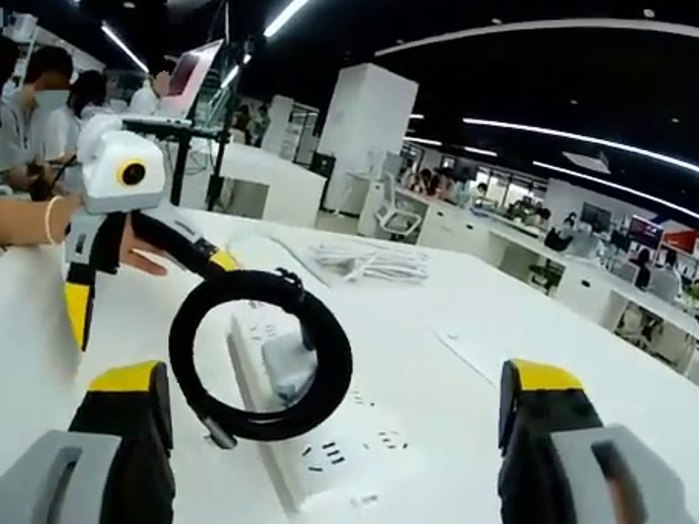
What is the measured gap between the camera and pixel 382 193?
374.2cm

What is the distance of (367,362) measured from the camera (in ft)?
1.104

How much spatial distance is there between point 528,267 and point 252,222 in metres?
2.943

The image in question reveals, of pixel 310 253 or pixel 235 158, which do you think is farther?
pixel 235 158

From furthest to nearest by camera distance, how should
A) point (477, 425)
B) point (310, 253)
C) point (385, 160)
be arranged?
point (385, 160), point (310, 253), point (477, 425)

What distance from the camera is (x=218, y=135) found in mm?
1565

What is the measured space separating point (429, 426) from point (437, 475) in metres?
0.059

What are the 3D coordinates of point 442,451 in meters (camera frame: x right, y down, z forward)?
(0.078, 0.161, 0.231)

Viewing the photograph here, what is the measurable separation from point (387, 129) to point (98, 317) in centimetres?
497.7

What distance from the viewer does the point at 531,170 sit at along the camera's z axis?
15.683 feet

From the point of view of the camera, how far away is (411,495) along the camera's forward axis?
182 millimetres

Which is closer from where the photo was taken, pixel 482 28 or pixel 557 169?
pixel 482 28

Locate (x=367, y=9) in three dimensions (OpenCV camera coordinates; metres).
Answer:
(0.240, -2.902, 2.919)

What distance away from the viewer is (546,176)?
464.9 centimetres

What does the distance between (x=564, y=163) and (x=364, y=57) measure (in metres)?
3.790

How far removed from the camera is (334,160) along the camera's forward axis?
4.731 metres

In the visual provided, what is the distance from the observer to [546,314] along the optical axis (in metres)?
0.659

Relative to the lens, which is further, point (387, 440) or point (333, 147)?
point (333, 147)

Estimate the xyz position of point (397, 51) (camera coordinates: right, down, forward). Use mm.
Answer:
(715, -2934, 3820)

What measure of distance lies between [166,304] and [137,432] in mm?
288

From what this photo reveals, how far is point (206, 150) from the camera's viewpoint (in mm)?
1839

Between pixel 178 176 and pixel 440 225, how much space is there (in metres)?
2.419

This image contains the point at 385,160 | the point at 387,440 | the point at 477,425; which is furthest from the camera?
the point at 385,160
